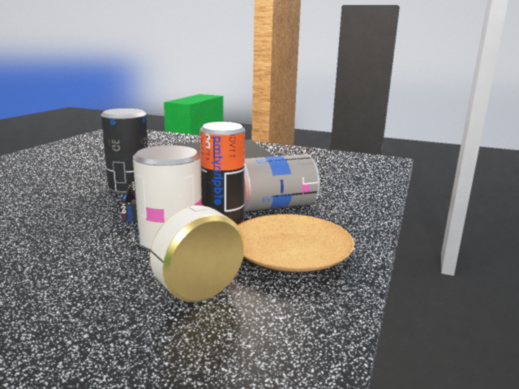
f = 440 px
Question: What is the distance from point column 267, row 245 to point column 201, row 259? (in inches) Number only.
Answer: 5.5

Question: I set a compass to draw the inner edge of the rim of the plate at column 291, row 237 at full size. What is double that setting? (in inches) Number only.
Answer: 5.4

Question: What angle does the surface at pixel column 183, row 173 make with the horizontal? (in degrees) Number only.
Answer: 90

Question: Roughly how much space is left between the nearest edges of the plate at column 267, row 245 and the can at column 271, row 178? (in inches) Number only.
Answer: 1.5

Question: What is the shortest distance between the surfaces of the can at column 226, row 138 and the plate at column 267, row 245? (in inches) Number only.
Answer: 0.2

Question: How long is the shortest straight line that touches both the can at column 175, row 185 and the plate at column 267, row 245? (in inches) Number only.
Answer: 1.5

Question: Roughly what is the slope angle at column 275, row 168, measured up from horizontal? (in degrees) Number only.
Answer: 40

